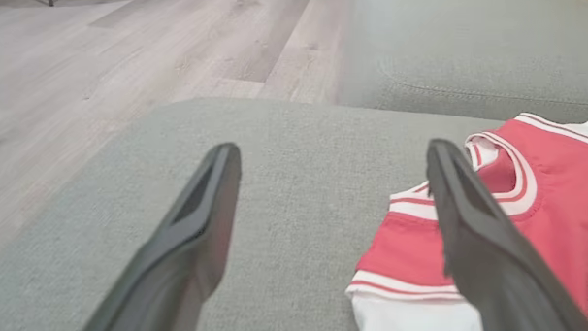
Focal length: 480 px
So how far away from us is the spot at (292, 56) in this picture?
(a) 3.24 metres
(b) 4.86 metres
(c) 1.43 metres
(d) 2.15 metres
c
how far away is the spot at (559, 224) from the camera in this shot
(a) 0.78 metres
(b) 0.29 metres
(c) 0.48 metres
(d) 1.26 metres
b
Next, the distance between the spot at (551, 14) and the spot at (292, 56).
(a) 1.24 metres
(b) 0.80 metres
b
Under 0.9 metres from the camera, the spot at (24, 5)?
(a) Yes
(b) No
b
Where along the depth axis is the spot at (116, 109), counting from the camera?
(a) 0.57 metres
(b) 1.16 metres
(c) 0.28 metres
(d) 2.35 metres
b
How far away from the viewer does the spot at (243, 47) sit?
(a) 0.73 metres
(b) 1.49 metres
b
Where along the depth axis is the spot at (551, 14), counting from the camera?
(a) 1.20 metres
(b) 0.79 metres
b
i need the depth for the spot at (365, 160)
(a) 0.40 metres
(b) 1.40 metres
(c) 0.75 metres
a
